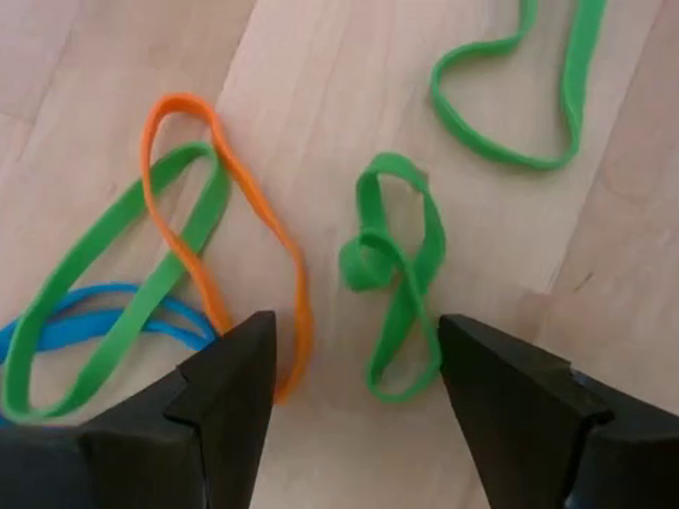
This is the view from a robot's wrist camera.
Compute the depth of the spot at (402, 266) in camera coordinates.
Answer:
around 10.5 cm
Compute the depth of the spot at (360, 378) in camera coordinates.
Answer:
around 10.8 cm
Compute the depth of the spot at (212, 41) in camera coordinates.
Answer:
around 11.7 cm
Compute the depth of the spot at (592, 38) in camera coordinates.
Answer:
around 11.0 cm
